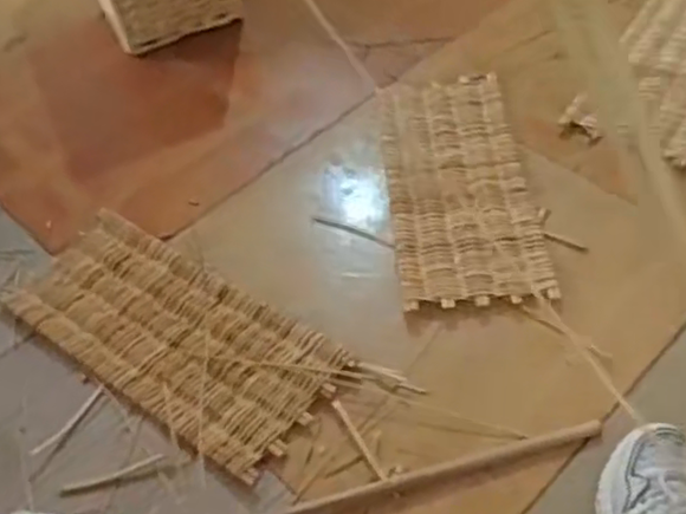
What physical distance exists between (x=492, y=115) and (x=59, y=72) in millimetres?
811

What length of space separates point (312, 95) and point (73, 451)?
705 millimetres

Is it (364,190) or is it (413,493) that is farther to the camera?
(364,190)

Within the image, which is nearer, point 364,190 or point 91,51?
point 364,190

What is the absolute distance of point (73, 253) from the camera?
114.0cm

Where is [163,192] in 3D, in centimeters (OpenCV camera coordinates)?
(-27.8, -10.1, 123.9)

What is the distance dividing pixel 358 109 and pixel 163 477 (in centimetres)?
69.3

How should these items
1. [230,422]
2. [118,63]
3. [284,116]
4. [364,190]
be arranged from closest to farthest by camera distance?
[230,422] < [364,190] < [284,116] < [118,63]

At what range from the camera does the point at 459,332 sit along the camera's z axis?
99.2cm

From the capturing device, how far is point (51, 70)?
1497 mm

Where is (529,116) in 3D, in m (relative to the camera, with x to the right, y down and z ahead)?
(0.297, -0.224, 1.257)

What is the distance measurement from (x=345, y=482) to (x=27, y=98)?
961 mm

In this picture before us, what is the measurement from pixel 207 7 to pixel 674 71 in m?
0.881

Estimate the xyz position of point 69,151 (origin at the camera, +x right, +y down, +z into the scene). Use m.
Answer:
(-0.457, -0.176, 1.334)

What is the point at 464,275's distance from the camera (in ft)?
3.416

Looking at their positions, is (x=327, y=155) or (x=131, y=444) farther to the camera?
(x=327, y=155)

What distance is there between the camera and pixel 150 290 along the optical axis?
107.5cm

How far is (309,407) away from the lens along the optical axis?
940 mm

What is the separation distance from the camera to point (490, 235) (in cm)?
109.0

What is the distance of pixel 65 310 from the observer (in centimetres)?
109.0

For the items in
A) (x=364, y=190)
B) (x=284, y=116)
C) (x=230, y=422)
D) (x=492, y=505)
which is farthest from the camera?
(x=284, y=116)

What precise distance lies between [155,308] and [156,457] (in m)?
0.217

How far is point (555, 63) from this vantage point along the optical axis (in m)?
1.353
